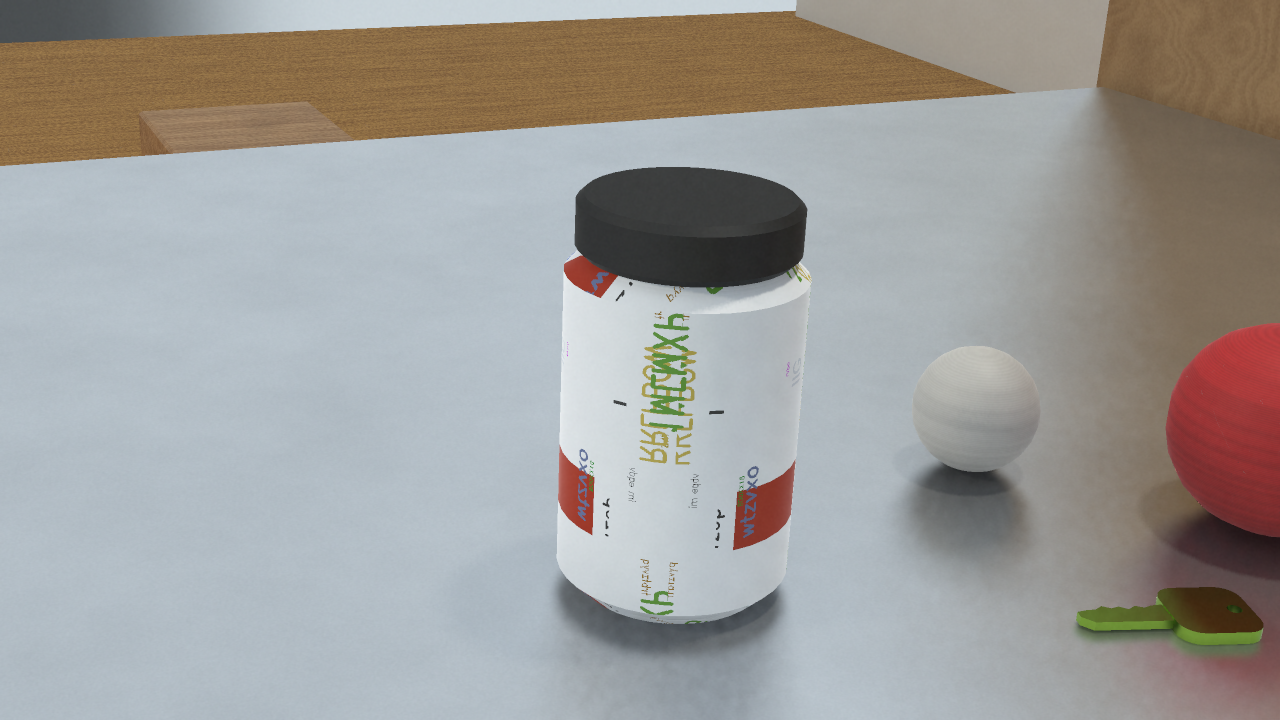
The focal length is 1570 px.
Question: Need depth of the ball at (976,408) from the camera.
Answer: 47.7 cm

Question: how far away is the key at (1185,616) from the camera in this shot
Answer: 41.4 cm

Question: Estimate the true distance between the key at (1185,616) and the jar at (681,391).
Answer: 15.2 cm

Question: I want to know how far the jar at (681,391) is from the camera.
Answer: 37.6 cm

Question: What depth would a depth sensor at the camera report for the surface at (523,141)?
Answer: 87.4 cm

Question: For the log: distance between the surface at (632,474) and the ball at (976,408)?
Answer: 13.8 cm

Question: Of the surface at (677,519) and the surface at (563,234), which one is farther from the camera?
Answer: the surface at (563,234)

